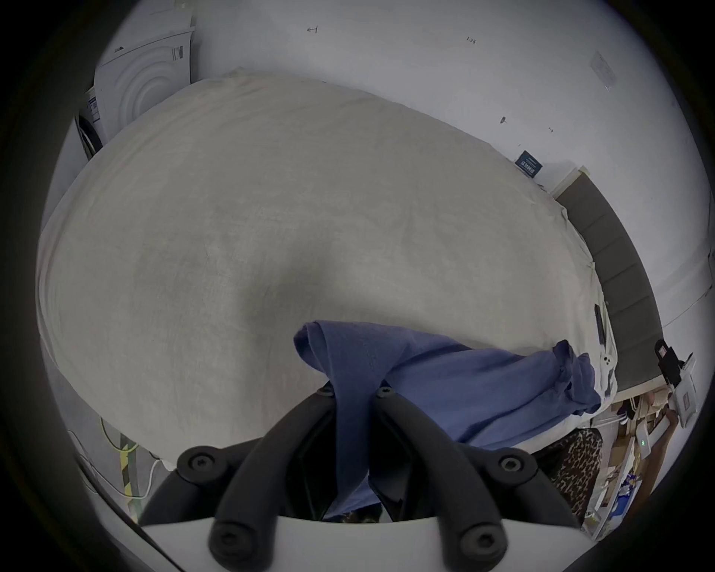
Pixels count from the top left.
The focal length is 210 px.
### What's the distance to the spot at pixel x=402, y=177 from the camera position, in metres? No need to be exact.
0.35 metres

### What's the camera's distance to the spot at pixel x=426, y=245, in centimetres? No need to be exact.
29 centimetres

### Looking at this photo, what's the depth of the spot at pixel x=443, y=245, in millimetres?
300 millimetres

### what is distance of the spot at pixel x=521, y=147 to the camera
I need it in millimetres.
745 millimetres

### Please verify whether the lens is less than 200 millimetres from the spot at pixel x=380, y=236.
no

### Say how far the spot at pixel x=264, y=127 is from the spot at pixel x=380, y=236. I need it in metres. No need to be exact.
0.34 metres

